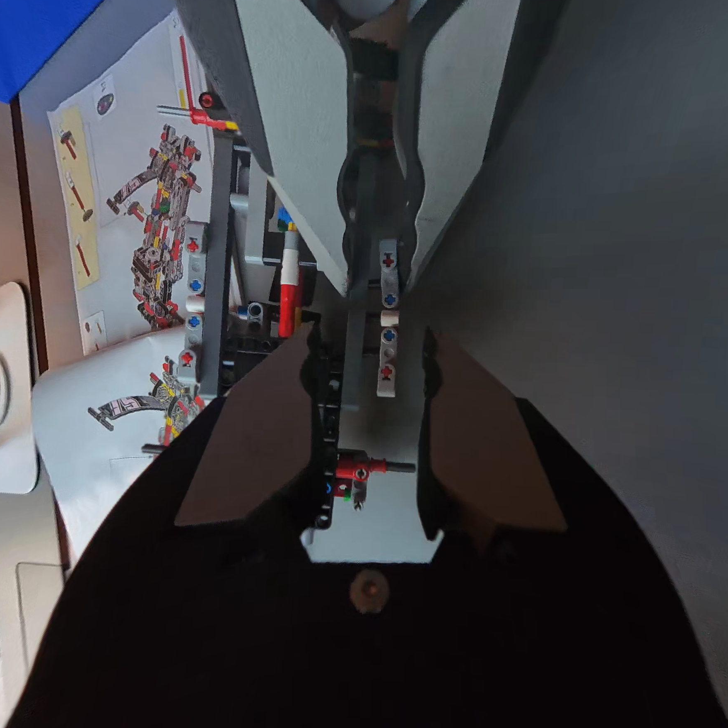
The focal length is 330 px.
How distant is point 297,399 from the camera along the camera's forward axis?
0.303 ft

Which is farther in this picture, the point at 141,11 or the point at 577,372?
the point at 141,11

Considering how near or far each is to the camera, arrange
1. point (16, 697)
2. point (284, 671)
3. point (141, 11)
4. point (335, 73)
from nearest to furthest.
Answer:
point (284, 671) < point (335, 73) < point (141, 11) < point (16, 697)

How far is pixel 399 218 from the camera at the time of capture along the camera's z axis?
0.184 m

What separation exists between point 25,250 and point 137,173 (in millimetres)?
198

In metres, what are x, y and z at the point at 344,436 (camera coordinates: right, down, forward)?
(-0.011, 0.043, 0.201)

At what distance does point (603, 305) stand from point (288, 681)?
0.548ft

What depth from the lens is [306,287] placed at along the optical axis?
0.162m

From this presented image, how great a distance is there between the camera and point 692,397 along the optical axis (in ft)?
0.432

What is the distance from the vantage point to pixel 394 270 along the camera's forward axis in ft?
0.486

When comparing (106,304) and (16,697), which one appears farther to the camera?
(16,697)

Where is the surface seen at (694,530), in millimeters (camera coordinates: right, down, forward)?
(134, 67, 132)

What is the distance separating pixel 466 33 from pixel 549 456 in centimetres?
10.6

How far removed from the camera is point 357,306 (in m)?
0.153

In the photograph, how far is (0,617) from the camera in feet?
1.316

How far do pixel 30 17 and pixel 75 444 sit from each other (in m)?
0.379

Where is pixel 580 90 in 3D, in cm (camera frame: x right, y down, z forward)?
(9.9, -12.4, 14.6)

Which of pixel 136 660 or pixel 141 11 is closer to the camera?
pixel 136 660

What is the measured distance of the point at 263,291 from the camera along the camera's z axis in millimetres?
227

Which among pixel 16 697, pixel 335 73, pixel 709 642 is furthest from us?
pixel 16 697

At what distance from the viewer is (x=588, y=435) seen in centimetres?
14.8

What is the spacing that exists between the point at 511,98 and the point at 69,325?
1.317 ft

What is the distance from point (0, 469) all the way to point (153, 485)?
48.9 centimetres
